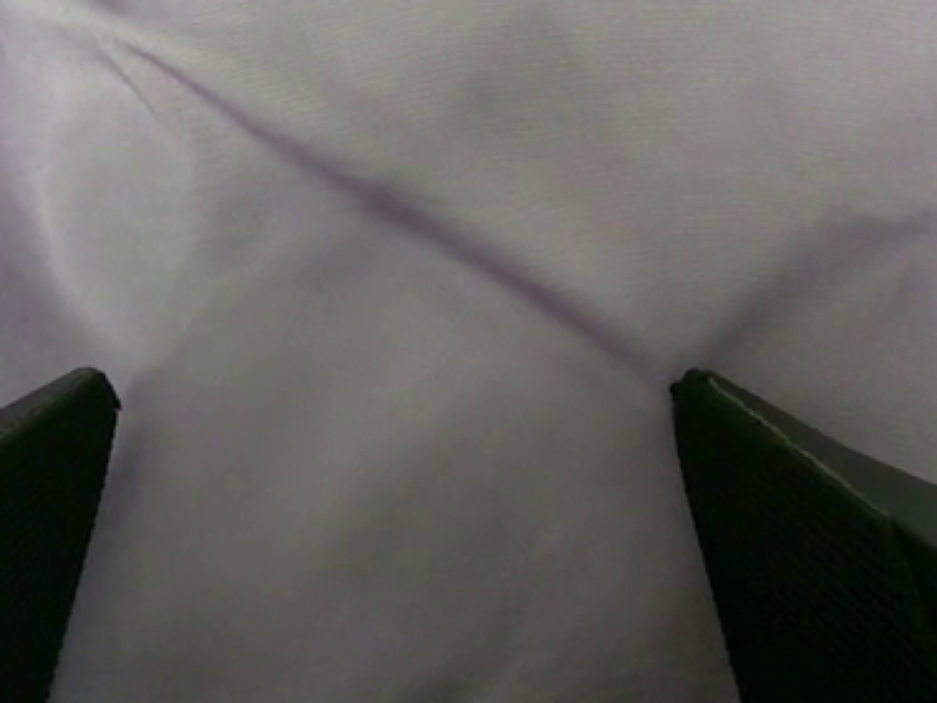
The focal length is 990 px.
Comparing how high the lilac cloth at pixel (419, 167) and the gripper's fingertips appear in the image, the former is higher.
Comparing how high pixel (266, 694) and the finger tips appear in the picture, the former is lower.
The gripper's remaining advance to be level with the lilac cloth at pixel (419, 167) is 30 mm.
